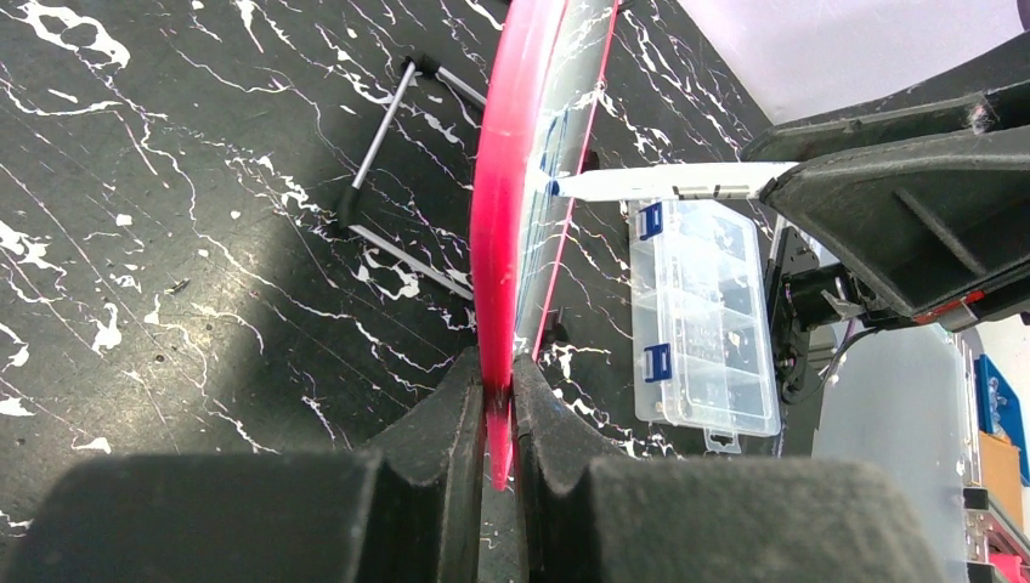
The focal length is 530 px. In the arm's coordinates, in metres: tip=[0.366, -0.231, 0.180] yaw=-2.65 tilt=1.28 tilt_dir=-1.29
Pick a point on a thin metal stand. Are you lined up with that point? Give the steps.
Thin metal stand: at (419, 63)
Spot straight below the gripper: (325, 414)
Gap right in the image ≈ 0.034 m
Gap up in the image ≈ 0.241 m
Image right, in the arm's axes = (cos(yaw), sin(yaw)) = (cos(-2.65), sin(-2.65)) = (-0.882, -0.472)
Image up, in the arm's axes = (-sin(yaw), cos(yaw)) = (0.472, -0.882)
Move = gap right · image right + gap up · image up = 0.034 · (-0.882, -0.472) + 0.241 · (0.472, -0.882) = (0.084, -0.229) m
Target = tip + move = (0.366, -0.231) + (0.084, -0.229) = (0.450, -0.460) m
Length of the move = √(0.084² + (-0.229)²) = 0.244 m
Lined up (within 0.02 m)? 0.244 ≥ 0.02, so no
